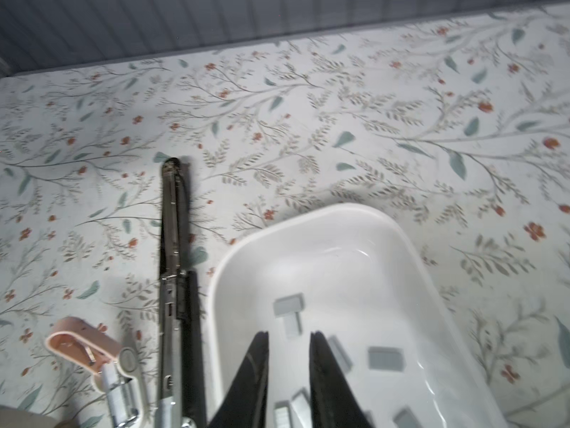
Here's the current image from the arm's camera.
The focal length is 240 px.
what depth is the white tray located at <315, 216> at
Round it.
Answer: 20 centimeters
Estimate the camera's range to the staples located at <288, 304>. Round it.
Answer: 23 centimeters
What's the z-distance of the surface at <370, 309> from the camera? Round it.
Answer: 22 centimeters
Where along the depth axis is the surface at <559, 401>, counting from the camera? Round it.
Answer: 18 centimeters
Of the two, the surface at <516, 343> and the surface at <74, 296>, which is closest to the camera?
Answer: the surface at <516, 343>
